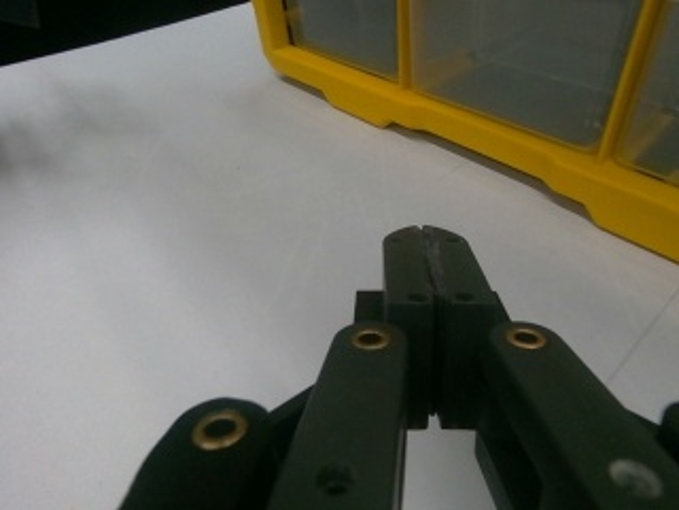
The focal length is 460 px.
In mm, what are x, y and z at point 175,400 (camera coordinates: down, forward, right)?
(49, 160, -55)

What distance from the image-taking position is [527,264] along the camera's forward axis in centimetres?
18.6

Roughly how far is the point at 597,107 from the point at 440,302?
0.15 m

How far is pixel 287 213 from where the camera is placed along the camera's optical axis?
230 millimetres

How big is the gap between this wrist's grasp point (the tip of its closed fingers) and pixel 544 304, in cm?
8.4

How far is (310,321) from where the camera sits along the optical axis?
0.584ft

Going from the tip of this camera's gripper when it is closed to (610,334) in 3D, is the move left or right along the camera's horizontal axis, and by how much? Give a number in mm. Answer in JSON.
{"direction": "right", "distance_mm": 78}

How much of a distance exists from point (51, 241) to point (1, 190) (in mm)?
71

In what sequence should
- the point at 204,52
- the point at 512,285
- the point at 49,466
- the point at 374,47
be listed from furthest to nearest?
1. the point at 204,52
2. the point at 374,47
3. the point at 512,285
4. the point at 49,466

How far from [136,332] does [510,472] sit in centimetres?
15.5

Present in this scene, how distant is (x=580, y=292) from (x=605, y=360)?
31 millimetres

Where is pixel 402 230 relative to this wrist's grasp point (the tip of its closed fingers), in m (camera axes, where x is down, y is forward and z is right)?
(-0.015, 0.019, -0.002)

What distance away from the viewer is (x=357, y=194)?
0.773ft

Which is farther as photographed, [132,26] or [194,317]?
[132,26]

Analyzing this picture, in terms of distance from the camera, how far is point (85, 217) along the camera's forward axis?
0.25 meters

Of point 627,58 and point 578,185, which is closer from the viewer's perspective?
point 627,58

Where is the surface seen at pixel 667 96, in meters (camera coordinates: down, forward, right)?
(-0.058, 0.156, 0.119)

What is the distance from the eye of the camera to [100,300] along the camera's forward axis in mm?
200

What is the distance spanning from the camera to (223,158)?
0.28 m

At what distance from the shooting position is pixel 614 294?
169 millimetres

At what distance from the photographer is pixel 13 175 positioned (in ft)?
0.94

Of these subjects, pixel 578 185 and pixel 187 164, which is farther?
pixel 187 164

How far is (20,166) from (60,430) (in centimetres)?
20.0

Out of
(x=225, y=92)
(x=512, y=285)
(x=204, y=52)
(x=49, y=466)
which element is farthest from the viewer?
(x=204, y=52)

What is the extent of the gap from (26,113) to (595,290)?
386 mm

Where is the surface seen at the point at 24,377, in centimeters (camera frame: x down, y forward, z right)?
(4.4, 17.5, -11.2)

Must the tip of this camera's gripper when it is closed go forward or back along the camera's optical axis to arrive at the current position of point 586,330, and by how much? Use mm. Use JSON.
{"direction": "forward", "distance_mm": 48}
